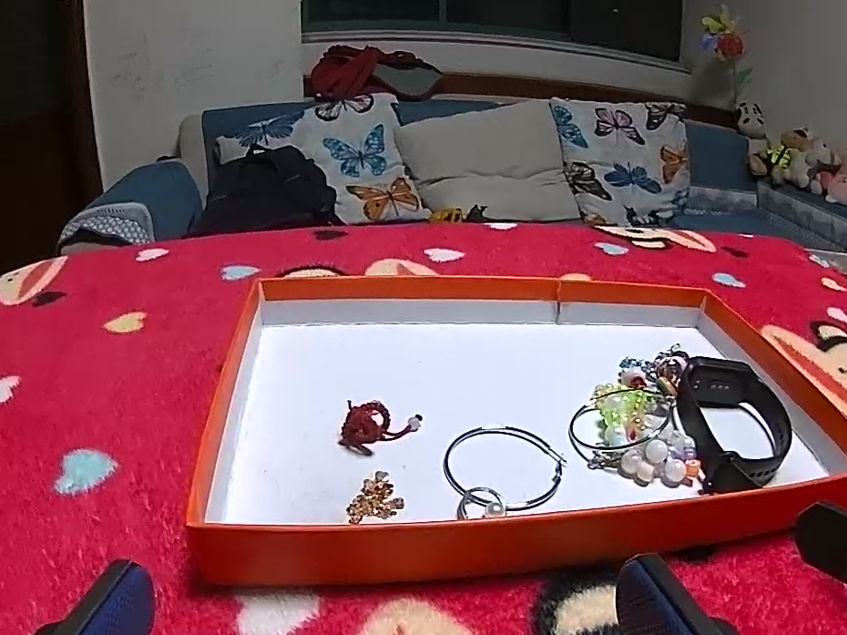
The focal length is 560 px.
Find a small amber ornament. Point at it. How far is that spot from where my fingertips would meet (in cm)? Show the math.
Where the fingertips would meet: pixel (382, 544), depth ~ 13.1 cm
Small amber ornament: pixel (375, 498), depth ~ 21.1 cm
Ahead = object depth - fingertip depth = 21.1 - 13.1 = 8.0 cm
Right of the fingertips ~ -0.3 cm
Down from the fingertips ~ 0.3 cm
Straight-line distance = sqrt(ahead**2 + right**2 + down**2) = sqrt(8.0**2 + (-0.3)**2 + 0.3**2) = 8.0 cm
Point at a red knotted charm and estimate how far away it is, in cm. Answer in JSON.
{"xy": [369, 423], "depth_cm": 23.3}
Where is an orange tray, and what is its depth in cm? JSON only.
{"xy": [428, 562], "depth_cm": 17.2}
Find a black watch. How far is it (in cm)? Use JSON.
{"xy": [738, 430], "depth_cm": 24.9}
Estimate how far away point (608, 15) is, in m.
2.253
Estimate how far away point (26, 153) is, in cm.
175.8
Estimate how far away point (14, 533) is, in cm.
19.3
